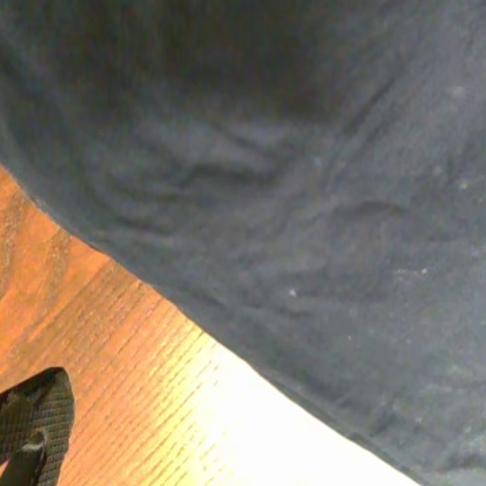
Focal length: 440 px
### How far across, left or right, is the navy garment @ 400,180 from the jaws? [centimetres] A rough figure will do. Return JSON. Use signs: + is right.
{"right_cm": 5}

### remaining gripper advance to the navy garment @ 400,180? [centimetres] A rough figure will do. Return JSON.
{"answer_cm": 10}

